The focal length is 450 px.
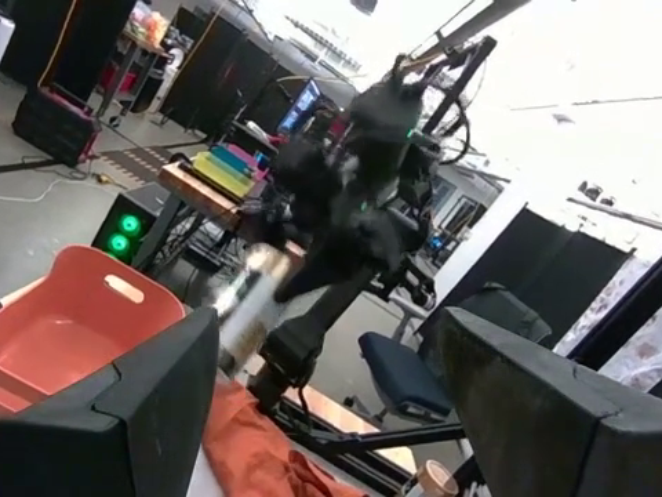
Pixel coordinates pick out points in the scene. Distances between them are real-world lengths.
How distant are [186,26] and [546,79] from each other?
3.687 m

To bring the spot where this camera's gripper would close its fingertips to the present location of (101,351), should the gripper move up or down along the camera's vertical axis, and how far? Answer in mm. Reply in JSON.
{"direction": "down", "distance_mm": 127}

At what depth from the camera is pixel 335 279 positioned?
380 millimetres

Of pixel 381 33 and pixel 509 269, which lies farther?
pixel 381 33

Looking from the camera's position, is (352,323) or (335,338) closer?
(335,338)

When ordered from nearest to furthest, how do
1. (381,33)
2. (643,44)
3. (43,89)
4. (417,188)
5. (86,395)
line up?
(86,395), (417,188), (43,89), (643,44), (381,33)

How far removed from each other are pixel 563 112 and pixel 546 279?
6.602ft

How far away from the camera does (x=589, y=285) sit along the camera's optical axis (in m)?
3.267

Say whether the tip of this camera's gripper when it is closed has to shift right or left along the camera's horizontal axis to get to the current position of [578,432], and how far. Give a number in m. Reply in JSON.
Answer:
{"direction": "right", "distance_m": 0.034}

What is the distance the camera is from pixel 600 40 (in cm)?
383.3

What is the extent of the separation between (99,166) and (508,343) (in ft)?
12.516

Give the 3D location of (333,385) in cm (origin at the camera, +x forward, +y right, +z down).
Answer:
(270.8, 0.7, 83.1)

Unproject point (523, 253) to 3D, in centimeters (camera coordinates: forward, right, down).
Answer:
(397.5, 163.6, 4.3)

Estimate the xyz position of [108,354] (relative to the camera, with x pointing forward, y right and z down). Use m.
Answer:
(0.613, -0.320, 0.152)

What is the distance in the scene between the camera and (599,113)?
447.2 centimetres

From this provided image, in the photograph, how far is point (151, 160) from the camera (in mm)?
4232

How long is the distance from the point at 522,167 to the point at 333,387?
3.432 metres

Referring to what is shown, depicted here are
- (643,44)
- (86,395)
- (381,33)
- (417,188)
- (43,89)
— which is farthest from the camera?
(381,33)

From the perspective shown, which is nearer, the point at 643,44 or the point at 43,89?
the point at 43,89

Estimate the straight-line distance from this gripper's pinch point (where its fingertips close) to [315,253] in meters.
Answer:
0.261

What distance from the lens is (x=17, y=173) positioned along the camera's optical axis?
8.424ft

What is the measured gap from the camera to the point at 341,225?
36.8 centimetres

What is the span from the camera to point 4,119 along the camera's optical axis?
3.086 m

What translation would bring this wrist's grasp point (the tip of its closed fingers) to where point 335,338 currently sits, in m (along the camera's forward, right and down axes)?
(3.154, 0.027, 0.637)

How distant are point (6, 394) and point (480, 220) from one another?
188.03 inches

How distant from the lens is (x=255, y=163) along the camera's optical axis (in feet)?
8.298

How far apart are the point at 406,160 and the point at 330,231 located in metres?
0.132
